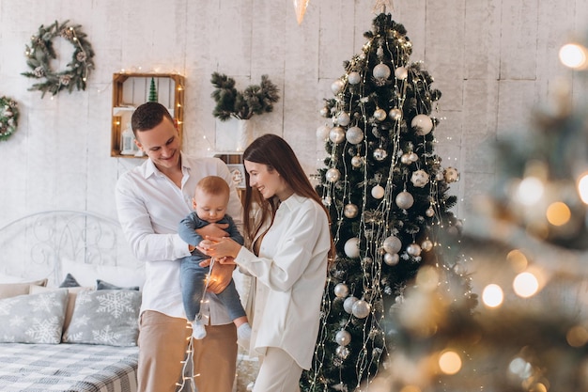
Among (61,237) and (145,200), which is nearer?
(145,200)

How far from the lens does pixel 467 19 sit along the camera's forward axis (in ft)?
13.5

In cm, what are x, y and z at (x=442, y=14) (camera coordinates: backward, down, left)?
(-413, -128, -105)

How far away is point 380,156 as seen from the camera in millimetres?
3188

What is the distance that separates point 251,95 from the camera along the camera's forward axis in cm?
426

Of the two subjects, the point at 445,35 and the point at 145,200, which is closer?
the point at 145,200

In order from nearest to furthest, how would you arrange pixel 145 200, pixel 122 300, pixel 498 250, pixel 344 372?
pixel 498 250 → pixel 145 200 → pixel 344 372 → pixel 122 300

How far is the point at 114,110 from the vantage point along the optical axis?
14.7 ft

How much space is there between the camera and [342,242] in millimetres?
3322

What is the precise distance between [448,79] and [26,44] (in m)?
3.29

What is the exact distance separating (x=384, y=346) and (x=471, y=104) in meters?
1.91

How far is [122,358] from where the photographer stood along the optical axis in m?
3.53

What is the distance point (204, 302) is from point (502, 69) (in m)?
2.85

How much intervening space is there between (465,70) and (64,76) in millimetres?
3031

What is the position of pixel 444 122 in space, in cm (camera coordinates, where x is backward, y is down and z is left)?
(-414, -52, -107)

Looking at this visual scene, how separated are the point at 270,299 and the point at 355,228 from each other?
1050 mm

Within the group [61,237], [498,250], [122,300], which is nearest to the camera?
[498,250]

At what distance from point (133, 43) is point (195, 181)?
8.21ft

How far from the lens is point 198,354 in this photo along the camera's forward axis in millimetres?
2322

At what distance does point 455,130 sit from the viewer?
4129 millimetres

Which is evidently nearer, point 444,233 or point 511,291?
point 511,291

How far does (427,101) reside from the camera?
10.8 ft

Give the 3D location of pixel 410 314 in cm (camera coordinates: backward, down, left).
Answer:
(-66, 13, -13)
